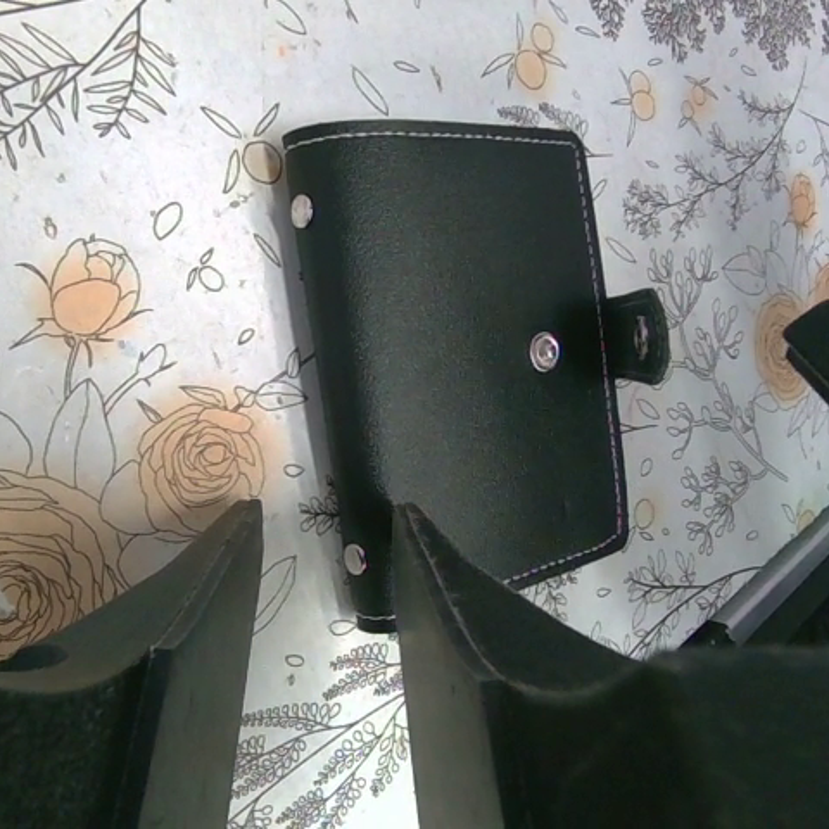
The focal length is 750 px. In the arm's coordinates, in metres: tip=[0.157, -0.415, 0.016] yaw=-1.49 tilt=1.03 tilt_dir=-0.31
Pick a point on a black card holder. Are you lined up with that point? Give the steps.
Black card holder: at (439, 208)
Going straight down, the gripper lands at: (301, 511)
Gap right in the picture: about 0.024 m
Gap up in the picture: about 0.065 m
Picture right, in the arm's axes = (cos(yaw), sin(yaw)) = (cos(-1.49), sin(-1.49)) = (0.081, -0.997)
Picture up, in the arm's axes = (-sin(yaw), cos(yaw)) = (0.997, 0.081)
Move = gap right * picture right + gap up * picture up = 0.024 * (0.081, -0.997) + 0.065 * (0.997, 0.081) = (0.067, -0.019) m
Goal = tip + move = (0.157, -0.415) + (0.067, -0.019) = (0.224, -0.434) m
Distance to move = sqrt(0.067^2 + (-0.019)^2) = 0.070 m
Lined up (within 0.02 m)? 0.070 >= 0.02, so no
